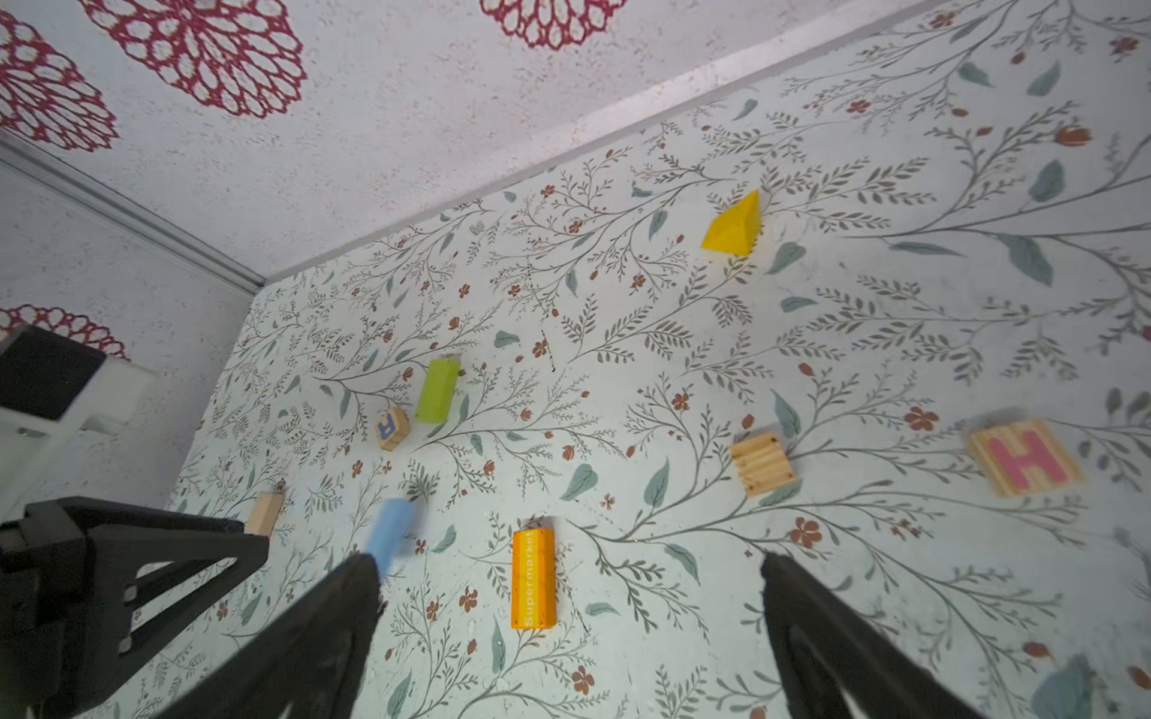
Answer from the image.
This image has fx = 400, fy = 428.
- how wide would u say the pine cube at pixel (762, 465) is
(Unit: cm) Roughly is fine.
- 3 cm
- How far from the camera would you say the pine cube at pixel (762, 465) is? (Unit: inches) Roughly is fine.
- 10 in
